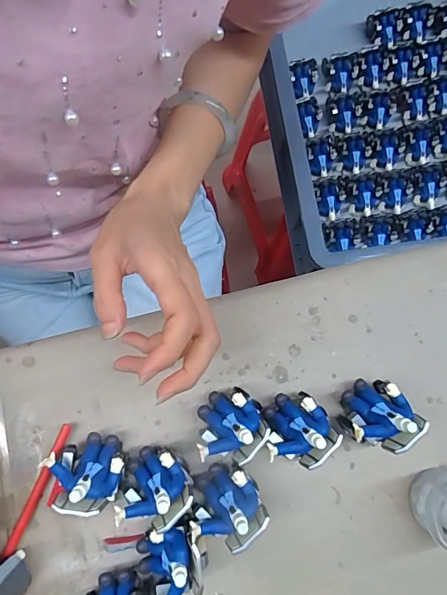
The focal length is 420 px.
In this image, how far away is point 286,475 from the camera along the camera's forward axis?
13.08 inches

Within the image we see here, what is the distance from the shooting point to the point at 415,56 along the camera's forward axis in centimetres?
66.4

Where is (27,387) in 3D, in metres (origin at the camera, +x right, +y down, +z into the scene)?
(-0.161, 0.074, 0.342)

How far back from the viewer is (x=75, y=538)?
1.052 ft

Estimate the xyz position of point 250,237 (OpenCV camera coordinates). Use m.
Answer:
(0.069, -0.153, 1.065)

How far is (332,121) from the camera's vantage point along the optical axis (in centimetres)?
63.6

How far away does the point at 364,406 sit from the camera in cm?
32.0

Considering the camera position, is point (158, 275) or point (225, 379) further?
point (225, 379)

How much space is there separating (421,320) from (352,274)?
0.231ft

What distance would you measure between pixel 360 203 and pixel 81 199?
0.419 m

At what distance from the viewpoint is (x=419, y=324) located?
14.08 inches

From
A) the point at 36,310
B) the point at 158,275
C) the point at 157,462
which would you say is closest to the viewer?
the point at 158,275

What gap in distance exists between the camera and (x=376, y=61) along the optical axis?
2.166 feet

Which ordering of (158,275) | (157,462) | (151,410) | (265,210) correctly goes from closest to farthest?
(158,275) → (157,462) → (151,410) → (265,210)

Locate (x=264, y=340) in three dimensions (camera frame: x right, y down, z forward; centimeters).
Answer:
(3.5, 3.6, 35.3)

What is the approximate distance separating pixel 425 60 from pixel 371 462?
0.641m

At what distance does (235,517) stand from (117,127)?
266 mm

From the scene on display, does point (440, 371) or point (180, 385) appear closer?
point (180, 385)

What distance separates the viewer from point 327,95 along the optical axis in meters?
0.649

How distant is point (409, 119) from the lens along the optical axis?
651mm

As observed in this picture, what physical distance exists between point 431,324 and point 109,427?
28.4 cm

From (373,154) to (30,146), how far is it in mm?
519

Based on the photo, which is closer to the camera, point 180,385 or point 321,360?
point 180,385
